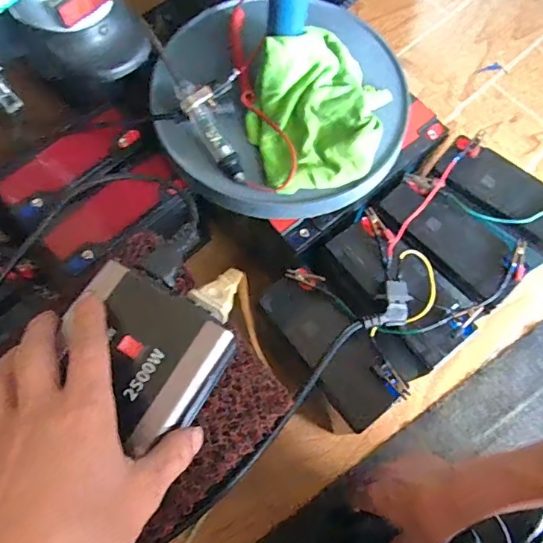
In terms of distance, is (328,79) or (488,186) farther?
(488,186)

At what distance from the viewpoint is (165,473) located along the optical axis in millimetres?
259

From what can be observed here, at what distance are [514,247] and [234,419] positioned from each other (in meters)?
0.371

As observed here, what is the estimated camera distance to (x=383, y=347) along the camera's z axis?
516 mm

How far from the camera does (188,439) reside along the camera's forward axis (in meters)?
0.288

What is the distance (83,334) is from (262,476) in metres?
0.402

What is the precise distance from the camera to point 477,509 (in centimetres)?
38.4

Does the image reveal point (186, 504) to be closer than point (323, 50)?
Yes

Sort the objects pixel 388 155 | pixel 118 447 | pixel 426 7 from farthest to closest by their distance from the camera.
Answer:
pixel 426 7, pixel 388 155, pixel 118 447

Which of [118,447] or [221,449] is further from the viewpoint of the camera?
[221,449]

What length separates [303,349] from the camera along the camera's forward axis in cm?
49.3

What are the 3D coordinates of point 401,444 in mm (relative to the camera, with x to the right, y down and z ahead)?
(168, 223, 606)

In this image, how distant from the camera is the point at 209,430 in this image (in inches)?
13.97

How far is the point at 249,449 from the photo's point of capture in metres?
0.354

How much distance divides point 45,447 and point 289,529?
45.0 centimetres

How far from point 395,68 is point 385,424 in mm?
446

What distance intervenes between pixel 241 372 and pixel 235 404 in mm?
25

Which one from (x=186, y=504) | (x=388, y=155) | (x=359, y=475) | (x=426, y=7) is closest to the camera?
(x=186, y=504)

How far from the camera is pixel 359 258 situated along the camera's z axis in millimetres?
512

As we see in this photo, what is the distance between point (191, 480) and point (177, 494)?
0.044 ft

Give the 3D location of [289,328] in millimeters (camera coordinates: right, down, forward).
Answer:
(19, 61, 501)

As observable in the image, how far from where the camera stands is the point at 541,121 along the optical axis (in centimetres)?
79.2

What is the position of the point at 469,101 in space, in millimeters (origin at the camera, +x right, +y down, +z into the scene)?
(329, -282, 782)
